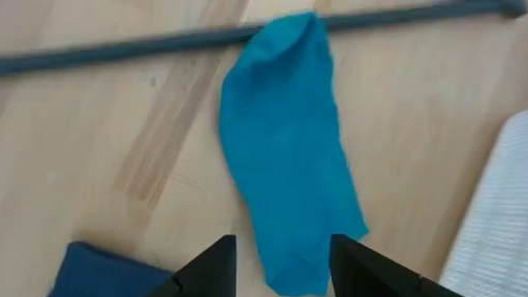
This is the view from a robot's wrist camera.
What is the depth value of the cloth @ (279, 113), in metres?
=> 0.208 m.
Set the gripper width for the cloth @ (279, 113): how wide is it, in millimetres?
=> Probably around 73 mm.
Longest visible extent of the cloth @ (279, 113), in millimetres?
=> close to 167 mm
